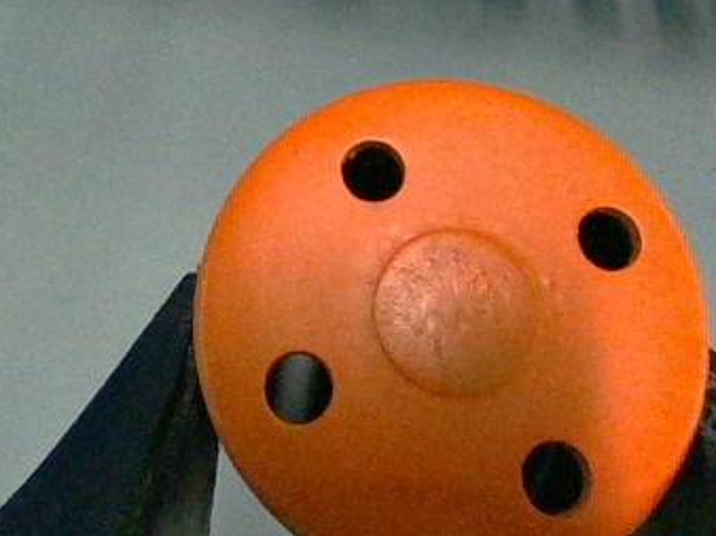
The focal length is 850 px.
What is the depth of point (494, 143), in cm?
7.6
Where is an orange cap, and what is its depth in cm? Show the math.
Location: (450, 337)
Opposite edges: (195, 338), (706, 338)
Apparent size = 706 - 195 = 511 px
Physical size ≈ 4.4 cm
Depth = focal length × physical size / apparent size = 850 × 4.4 / 511 = 7.3 cm
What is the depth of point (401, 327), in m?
0.07
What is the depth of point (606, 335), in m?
0.07
